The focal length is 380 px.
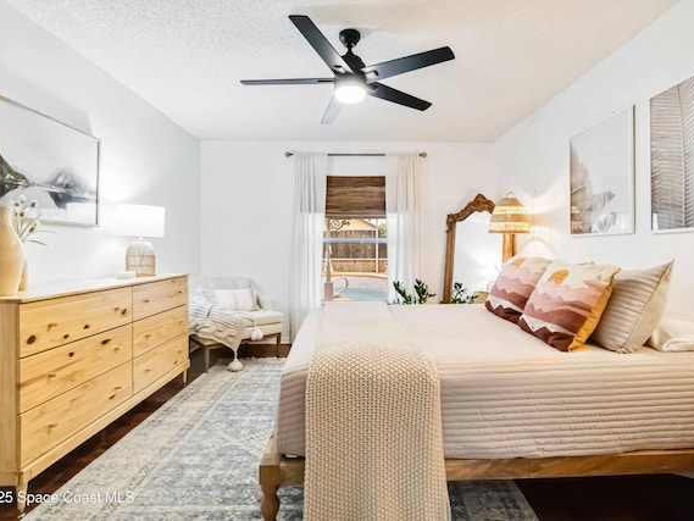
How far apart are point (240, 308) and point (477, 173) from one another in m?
3.15

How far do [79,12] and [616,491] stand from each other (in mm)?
3672

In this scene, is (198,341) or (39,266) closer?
(39,266)

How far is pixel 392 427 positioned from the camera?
4.41ft

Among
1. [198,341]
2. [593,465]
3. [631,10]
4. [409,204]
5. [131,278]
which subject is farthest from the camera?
[409,204]

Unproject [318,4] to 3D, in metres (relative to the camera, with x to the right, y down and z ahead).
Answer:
(-0.14, -1.33, 1.98)

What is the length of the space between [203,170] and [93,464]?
3.35 meters

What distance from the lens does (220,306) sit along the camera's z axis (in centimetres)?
400

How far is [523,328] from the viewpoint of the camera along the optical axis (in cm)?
203

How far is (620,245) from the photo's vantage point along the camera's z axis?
93.3 inches

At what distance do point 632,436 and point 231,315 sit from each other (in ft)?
10.1

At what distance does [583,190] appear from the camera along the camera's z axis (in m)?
2.74

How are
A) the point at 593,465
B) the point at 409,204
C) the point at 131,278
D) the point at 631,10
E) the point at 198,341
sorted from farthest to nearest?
the point at 409,204 > the point at 198,341 > the point at 131,278 > the point at 631,10 > the point at 593,465

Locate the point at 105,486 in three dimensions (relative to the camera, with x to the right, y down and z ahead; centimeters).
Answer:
(-115, 108, 186)

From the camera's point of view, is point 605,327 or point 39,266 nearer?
point 605,327

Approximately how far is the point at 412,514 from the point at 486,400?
0.47 meters

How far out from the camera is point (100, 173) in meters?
2.82

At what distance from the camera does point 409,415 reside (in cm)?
135

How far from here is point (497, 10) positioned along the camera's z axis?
199 centimetres

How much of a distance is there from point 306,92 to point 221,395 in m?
2.50

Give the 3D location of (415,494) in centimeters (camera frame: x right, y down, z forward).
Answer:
(24, 82, 133)

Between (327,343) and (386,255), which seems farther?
(386,255)

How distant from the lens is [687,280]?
1.90 m
